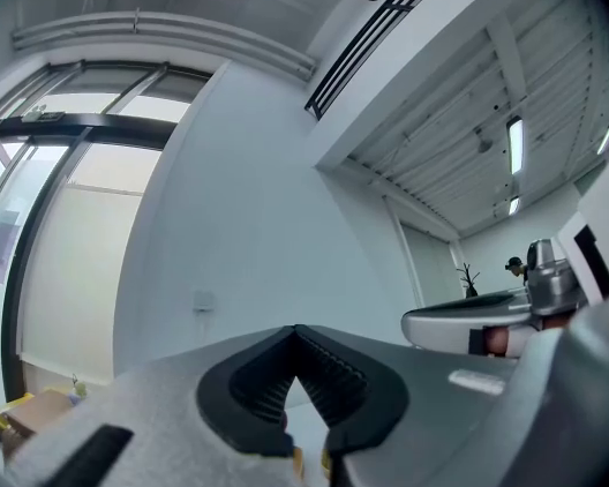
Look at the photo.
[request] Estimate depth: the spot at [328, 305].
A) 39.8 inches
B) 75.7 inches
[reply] A
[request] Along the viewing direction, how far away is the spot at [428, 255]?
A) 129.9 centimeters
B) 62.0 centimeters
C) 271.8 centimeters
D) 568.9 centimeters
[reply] C
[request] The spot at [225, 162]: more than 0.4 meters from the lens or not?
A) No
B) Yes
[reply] B
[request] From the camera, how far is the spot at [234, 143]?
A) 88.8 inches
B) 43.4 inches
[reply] B
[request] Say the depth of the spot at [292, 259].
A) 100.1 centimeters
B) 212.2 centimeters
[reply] A
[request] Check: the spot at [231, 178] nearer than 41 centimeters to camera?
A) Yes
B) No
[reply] B
